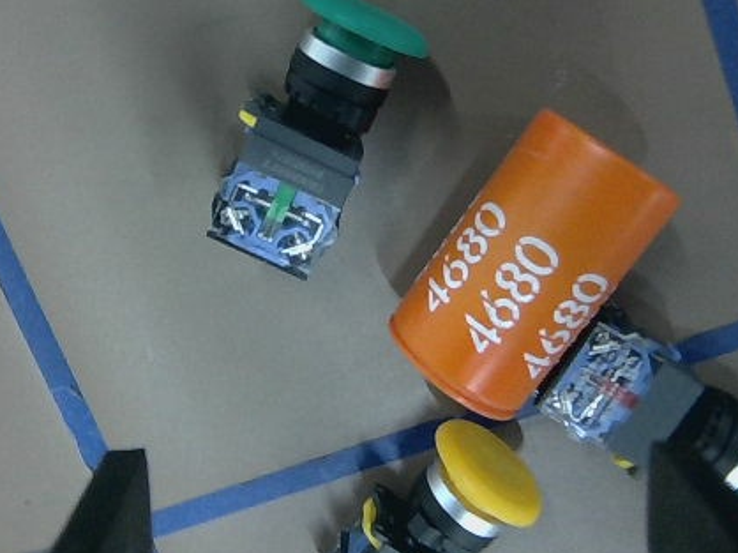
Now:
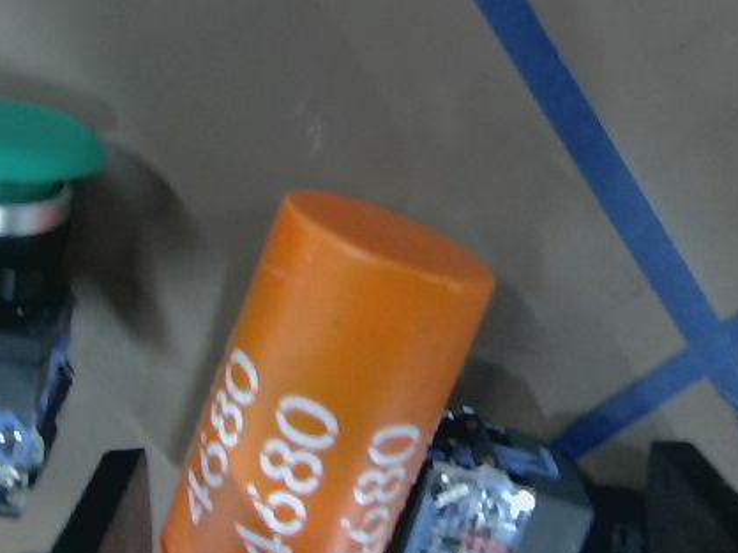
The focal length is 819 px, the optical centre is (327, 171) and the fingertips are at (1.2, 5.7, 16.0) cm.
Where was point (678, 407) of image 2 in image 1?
out of view
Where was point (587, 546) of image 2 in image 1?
[690, 414]
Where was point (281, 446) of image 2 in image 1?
[514, 267]
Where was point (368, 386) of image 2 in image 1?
[586, 241]
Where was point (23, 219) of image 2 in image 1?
[370, 76]
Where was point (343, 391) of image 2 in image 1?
[568, 240]
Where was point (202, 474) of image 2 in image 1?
[443, 280]
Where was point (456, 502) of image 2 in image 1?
[606, 353]
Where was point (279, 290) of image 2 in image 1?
[533, 165]
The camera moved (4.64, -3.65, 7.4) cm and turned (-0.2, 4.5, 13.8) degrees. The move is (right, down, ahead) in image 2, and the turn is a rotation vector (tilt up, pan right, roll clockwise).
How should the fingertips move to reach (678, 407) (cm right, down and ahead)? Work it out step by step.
In image 1: out of view, so can't triangulate
Depth by eye ≈ 20.8 cm
Right of the camera = (x - centre x) * depth / focal length = (678 - 327) * 20.8 / 819 = 8.9 cm
Down from the camera = (y - centre y) * depth / focal length = (407 - 171) * 20.8 / 819 = 6.0 cm
From the fingertips = (right, down, depth) - fingertips = (8.9, 6.0, 20.8) - (1.2, 5.7, 16.0) = (7.7, 0.3, 4.8) cm
Between the fingers? no
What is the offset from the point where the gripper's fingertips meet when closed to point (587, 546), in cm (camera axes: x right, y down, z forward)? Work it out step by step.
In image 1: (690, 414)
Lens distortion: small
Without the rotation = (690, 414) rotated by (0.2, -4.5, -13.8) degrees = (661, 320)
Shift in y = 320 - 546 = -226 px
Pixels from centre = 320 - 171 = 149 px
Depth = (focal length * move down - pixels from centre * move ahead) / shift = (819 * (-3.65) - 149 * 7.4) / (-226) = (-2989.35 - 1102.6) / (-226) = -4091.95 / (-226) = 18.1 cm
Right of the camera = (x - centre x) * depth / focal length = (587 - 327) * 18.1 / 819 = 5.7 cm
Down from the camera = (y - centre y) * depth / focal length = (546 - 171) * 18.1 / 819 = 8.3 cm
From the fingertips = (right, down, depth) - fingertips = (5.7, 8.3, 18.1) - (1.2, 5.7, 16.0) = (4.5, 2.6, 2.1) cm
Between the fingers? no
